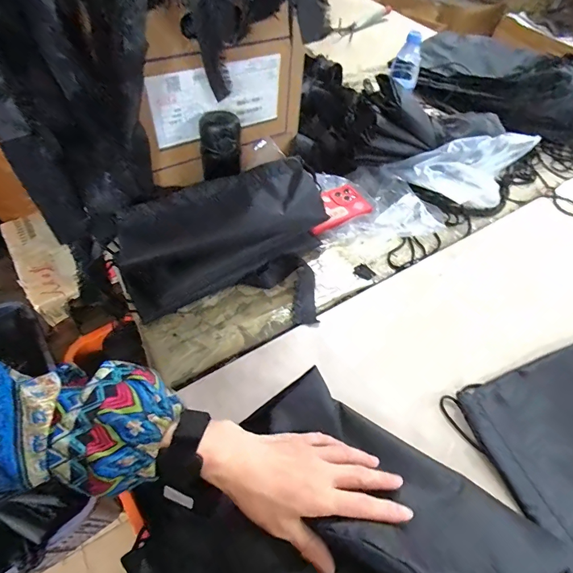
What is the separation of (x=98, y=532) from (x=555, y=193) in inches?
48.85

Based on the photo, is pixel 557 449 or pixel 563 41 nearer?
pixel 557 449

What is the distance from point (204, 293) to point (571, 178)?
0.770m

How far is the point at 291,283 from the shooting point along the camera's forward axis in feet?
1.796

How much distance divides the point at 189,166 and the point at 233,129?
109 mm

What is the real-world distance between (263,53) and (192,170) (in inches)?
7.97

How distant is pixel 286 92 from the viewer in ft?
1.997

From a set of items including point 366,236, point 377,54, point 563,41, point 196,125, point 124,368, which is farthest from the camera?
point 563,41

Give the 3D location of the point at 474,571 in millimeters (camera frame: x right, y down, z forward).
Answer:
(148, 224, 292)

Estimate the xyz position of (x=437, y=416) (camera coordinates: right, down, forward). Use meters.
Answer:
(0.173, 0.149, 0.425)

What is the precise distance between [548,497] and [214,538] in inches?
12.95

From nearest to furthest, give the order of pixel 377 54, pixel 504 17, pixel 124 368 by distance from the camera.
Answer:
pixel 124 368 → pixel 377 54 → pixel 504 17

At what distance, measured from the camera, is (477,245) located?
61.3cm

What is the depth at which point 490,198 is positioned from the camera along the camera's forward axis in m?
0.622

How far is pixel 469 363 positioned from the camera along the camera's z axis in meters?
0.469

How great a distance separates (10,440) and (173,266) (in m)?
0.268

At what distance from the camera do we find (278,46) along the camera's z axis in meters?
0.543

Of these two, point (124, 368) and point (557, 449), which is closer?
point (124, 368)

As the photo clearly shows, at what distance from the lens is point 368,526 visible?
1.008ft

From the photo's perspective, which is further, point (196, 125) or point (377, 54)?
point (377, 54)

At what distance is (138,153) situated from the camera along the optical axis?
1.719 ft

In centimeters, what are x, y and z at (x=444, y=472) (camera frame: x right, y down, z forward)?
(15.9, 18.7, 37.3)

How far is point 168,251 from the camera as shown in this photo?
49.0 cm
